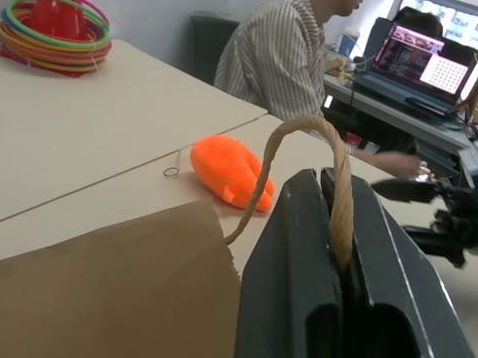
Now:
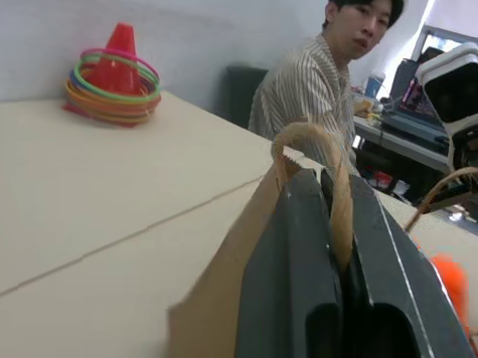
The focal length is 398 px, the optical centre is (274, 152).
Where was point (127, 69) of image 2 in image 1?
[71, 11]
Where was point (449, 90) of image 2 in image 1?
moved
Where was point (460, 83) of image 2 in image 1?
moved
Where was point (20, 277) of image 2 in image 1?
out of view
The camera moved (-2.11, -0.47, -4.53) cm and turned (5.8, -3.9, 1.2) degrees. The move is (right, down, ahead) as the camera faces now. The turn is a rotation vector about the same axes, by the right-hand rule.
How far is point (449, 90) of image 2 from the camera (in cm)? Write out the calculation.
Match in image 1: it moved, so can't triangulate
Depth by eye ≈ 27.8 cm
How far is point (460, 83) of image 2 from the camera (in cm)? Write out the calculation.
Match in image 1: it moved, so can't triangulate
Depth by eye ≈ 27.3 cm
